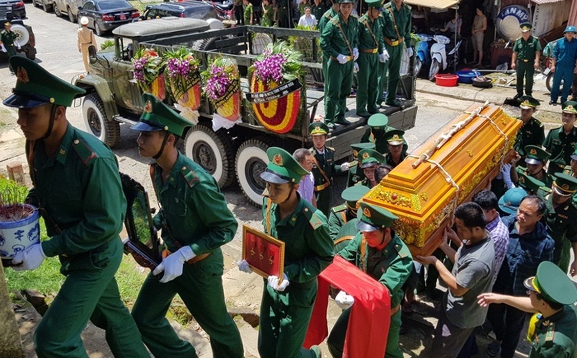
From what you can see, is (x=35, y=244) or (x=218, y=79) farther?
(x=218, y=79)

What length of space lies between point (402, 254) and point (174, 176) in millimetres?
1683

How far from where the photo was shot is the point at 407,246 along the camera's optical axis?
469 centimetres

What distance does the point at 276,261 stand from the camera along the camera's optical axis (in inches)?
147

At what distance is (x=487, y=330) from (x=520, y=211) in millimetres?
1256

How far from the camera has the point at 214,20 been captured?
12.6 metres

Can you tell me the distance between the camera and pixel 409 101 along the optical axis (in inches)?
348

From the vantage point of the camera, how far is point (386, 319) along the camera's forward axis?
13.3 ft

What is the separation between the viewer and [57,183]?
10.8ft

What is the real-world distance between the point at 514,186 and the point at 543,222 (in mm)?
1393

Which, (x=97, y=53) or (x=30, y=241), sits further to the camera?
(x=97, y=53)

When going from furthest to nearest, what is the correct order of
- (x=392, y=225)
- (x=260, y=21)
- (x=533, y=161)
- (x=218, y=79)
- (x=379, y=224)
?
(x=260, y=21) > (x=218, y=79) > (x=533, y=161) > (x=392, y=225) > (x=379, y=224)

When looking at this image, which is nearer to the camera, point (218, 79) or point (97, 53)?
point (218, 79)

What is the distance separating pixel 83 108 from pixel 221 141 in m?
3.56

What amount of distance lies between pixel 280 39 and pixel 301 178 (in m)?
6.82

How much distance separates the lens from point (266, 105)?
23.1 ft

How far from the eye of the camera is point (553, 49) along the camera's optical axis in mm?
12208

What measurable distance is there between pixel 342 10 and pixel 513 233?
3925 millimetres

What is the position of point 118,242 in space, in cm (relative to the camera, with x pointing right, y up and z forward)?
(-101, -38, 353)

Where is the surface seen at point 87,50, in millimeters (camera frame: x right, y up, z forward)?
(-4709, 3013, 13945)

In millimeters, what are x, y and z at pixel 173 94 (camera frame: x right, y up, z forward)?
(-1565, 1150, 8113)

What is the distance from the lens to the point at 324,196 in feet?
21.2

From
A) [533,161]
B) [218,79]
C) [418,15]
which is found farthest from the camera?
[418,15]
